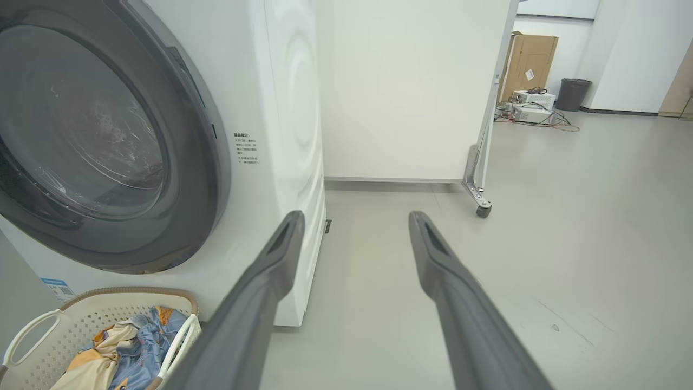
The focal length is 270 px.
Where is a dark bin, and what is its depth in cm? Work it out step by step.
Position in the image: (574, 93)
Endpoints: (559, 91), (584, 98)
Size in pixels = sqrt((584 - 559)^2 + (98 - 91)^2) = 26 px
Real size: about 22.3 cm
Depth = focal length * real size / size in pixels = 270 * 22.3 / 26 = 231.6 cm
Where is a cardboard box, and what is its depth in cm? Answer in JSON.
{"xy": [533, 60], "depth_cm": 245.8}
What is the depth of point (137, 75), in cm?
29.9
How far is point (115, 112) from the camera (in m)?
0.395
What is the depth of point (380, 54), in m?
0.860
